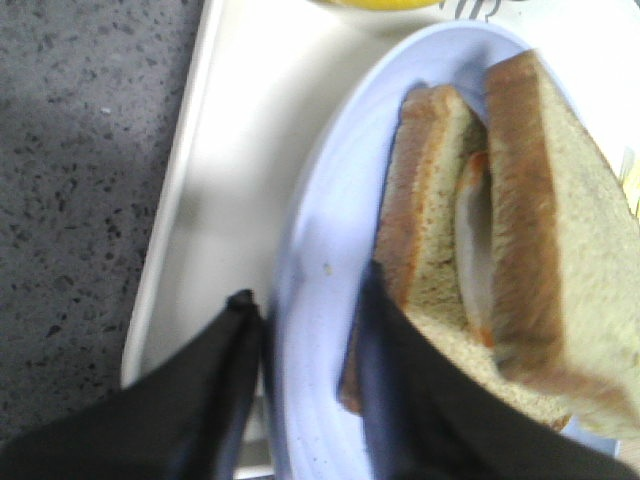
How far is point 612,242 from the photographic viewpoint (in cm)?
18.0

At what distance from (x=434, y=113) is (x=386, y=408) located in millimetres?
112

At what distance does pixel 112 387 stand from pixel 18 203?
56 millimetres

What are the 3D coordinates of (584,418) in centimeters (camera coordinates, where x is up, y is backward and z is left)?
(-7.0, -17.3, -9.3)

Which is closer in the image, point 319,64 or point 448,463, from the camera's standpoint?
point 448,463

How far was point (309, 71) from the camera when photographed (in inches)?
7.04

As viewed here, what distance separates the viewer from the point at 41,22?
0.411 feet

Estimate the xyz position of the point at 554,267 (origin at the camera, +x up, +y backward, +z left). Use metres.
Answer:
(-0.014, -0.142, -0.067)

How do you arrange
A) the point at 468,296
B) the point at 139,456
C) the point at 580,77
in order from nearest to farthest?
the point at 139,456
the point at 468,296
the point at 580,77

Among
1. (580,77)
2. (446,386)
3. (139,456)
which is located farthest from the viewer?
(580,77)

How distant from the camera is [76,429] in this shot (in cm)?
6.5

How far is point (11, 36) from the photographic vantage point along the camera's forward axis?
12.1 cm

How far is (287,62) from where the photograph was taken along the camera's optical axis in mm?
172

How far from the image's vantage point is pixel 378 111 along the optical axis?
0.579 feet

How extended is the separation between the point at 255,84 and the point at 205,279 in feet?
0.218

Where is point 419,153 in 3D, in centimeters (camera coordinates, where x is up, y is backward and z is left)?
(2.3, -17.3, -3.5)

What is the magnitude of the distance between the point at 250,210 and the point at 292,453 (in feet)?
0.249

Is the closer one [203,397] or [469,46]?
[203,397]

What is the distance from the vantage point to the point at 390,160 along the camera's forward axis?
183 millimetres

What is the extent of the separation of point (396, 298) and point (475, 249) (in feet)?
0.119

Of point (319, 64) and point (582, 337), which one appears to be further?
point (319, 64)

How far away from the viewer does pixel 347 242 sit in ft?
0.550

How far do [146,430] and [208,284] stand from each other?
9.1 centimetres
